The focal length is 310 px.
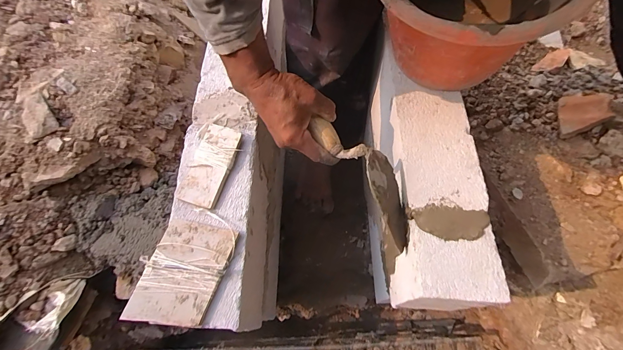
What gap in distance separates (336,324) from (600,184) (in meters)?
0.932

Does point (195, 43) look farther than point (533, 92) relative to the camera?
Yes

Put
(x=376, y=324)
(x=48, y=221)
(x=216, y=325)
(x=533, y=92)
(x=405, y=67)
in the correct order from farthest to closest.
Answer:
(x=376, y=324) → (x=533, y=92) → (x=48, y=221) → (x=405, y=67) → (x=216, y=325)

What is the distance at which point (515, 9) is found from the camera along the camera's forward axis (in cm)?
43.9

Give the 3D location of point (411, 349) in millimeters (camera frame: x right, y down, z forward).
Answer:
(363, 637, 1144)

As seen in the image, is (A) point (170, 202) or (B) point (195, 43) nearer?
(A) point (170, 202)

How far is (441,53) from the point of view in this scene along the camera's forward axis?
369 millimetres

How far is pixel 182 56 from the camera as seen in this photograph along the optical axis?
3.049 ft

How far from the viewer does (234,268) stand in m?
0.364

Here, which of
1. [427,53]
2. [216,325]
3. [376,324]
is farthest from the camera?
[376,324]

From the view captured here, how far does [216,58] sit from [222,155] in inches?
7.52

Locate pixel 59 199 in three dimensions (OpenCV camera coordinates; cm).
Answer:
(-50.7, 4.9, 63.2)

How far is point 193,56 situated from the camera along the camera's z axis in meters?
0.968

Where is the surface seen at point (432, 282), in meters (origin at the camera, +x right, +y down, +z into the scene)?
(0.138, 0.122, 0.356)

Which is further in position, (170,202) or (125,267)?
(170,202)

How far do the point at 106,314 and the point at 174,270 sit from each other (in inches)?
20.21

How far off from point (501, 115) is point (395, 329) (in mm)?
861

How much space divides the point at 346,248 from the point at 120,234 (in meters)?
0.498

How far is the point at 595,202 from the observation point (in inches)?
23.57

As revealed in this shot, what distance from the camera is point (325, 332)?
1.188 metres

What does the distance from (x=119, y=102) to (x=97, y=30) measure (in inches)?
9.51

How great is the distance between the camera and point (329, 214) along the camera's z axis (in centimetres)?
79.7

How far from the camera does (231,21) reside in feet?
1.035
